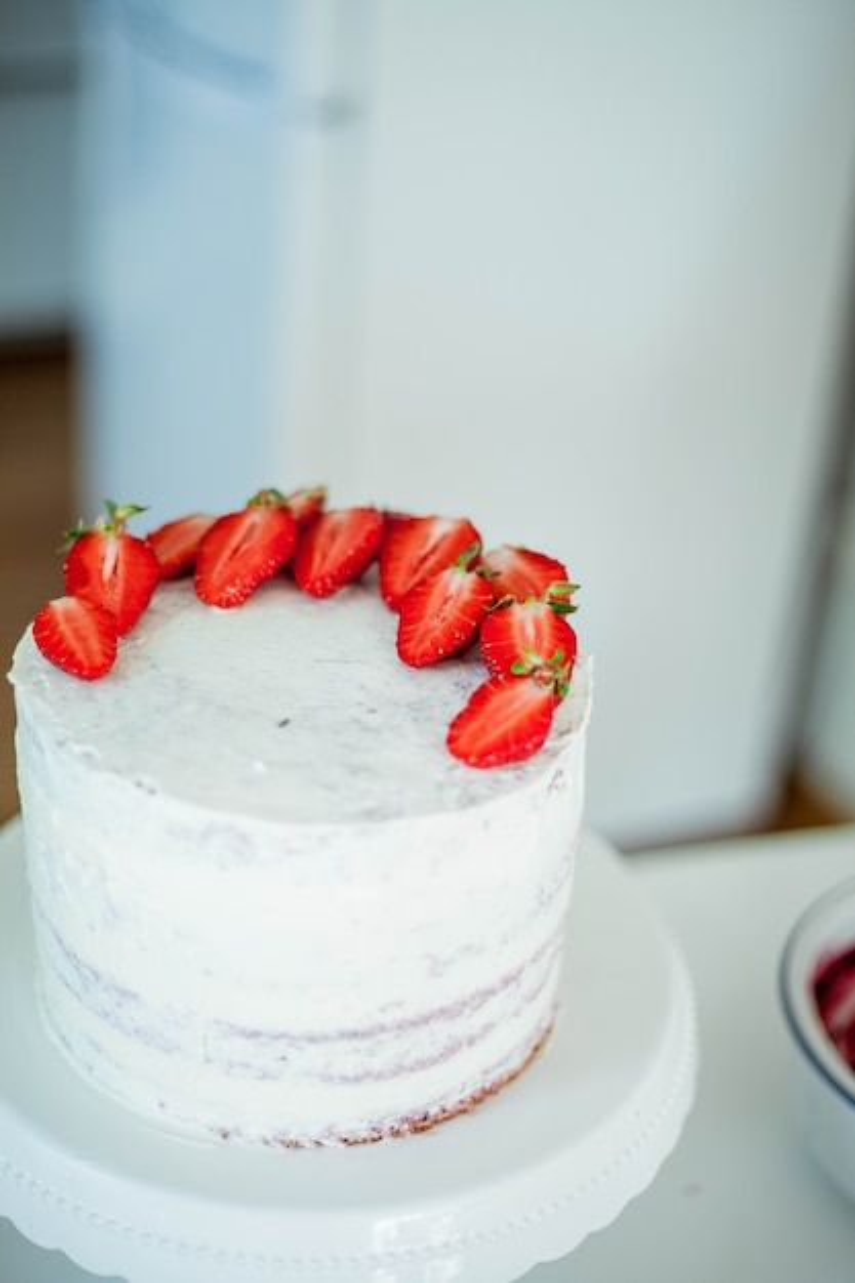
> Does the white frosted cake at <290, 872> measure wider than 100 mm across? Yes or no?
yes
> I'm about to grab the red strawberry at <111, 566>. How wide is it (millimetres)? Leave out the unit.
29
